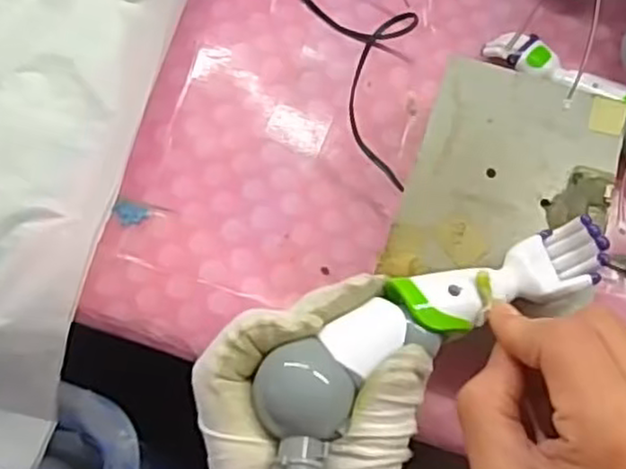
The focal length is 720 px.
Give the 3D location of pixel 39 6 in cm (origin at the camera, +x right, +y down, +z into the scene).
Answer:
(-15.5, -13.2, 42.2)

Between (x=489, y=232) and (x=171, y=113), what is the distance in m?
0.188

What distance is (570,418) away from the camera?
0.722 feet

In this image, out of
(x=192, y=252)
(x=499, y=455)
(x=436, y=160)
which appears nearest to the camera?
(x=499, y=455)

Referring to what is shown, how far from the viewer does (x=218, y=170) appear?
38.6cm

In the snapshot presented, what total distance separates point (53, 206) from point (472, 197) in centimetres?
21.1

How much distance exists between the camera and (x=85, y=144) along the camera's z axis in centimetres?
38.7

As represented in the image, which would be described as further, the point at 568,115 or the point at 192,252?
the point at 192,252

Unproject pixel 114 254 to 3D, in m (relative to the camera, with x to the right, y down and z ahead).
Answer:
(-0.097, 0.008, 0.376)

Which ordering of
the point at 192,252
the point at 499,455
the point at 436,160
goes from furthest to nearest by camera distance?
the point at 192,252 > the point at 436,160 > the point at 499,455

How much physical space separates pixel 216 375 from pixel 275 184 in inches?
5.41

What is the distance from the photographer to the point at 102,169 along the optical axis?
1.250ft

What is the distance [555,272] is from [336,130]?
150 millimetres

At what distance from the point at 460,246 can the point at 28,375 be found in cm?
21.7

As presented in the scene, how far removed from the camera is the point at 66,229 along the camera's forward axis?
377 millimetres

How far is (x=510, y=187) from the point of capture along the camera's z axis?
318 millimetres

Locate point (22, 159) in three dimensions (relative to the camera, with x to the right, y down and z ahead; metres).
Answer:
(-0.146, -0.041, 0.387)

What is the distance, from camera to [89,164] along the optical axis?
15.10 inches

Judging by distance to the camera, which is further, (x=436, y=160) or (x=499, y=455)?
(x=436, y=160)

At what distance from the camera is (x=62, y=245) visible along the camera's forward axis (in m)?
0.374

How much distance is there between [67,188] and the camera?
0.382m

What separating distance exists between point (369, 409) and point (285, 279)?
0.113 meters
